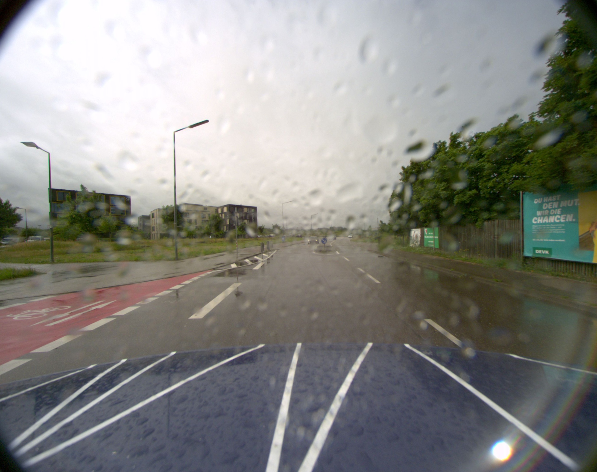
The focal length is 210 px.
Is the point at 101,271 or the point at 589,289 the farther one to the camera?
the point at 101,271

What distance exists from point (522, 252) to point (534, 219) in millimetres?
1335

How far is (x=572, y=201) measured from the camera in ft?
21.5

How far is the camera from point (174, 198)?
1341 centimetres

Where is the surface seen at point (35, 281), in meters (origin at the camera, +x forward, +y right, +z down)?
(8.63, -10.88, 1.77)

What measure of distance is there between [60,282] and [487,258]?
1853 cm

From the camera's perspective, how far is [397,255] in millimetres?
15317

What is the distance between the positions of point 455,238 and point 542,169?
734 cm

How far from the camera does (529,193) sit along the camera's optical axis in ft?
23.7

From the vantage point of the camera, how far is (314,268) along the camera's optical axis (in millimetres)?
10420

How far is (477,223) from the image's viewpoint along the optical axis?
10.7 meters

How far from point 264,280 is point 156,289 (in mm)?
3561

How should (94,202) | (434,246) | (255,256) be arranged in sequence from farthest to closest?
(94,202) → (255,256) → (434,246)

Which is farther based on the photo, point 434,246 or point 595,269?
point 434,246

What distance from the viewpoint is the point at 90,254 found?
66.6ft

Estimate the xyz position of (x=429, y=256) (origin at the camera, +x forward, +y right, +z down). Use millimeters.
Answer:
(13628, 8471, 1185)

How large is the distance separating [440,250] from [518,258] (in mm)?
7232

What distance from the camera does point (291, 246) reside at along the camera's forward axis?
102 feet

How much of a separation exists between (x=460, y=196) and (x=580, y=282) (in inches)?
238

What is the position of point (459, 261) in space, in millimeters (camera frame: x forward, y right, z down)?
(10969, 8355, 1201)

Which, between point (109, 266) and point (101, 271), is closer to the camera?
point (101, 271)

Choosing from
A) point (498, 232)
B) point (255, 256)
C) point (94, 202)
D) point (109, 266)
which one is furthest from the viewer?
point (94, 202)

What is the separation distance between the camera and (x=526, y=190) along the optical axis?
7217mm
